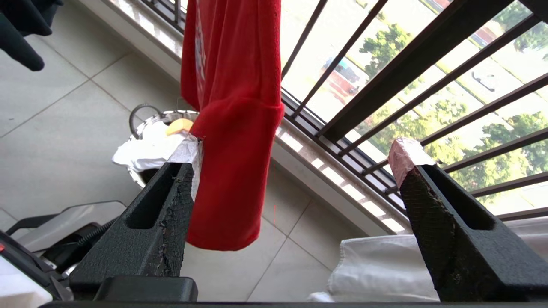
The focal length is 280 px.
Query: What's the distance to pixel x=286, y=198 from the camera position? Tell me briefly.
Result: Looks like 49.0 inches.
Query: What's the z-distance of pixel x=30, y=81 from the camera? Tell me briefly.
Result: Somewhere near 48.9 inches.
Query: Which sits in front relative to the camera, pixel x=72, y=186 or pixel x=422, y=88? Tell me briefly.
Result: That's pixel x=422, y=88.
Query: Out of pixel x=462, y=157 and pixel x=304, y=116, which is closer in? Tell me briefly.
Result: Pixel x=462, y=157 is in front.
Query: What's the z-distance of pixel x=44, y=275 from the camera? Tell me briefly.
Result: About 14.8 inches.
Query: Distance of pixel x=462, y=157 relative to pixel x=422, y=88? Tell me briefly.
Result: My estimate is 9.0 inches.
